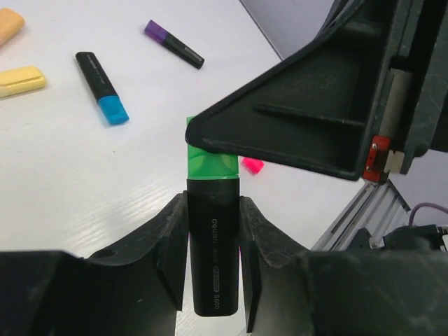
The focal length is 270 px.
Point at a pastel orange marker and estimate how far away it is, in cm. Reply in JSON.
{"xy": [11, 21], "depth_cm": 30.2}
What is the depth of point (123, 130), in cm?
33.9
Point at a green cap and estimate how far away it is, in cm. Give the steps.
Position in the image: (206, 166)
Edge pixels: (187, 162), (237, 162)
Size in the image = 237 - 187 = 50 px
Real size ≈ 2.5 cm
Depth = focal length × real size / size in the image = 270 × 2.5 / 50 = 13.5 cm
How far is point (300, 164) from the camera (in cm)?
12.8
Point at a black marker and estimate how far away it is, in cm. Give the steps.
Position in the image: (152, 29)
Edge pixels: (147, 26), (202, 64)
Size in the image = √((202 - 147)² + (64 - 26)²) = 67 px
Real size ≈ 10.2 cm
Depth = focal length × real size / size in the image = 270 × 10.2 / 67 = 41.1 cm
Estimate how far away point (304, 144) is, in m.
0.13
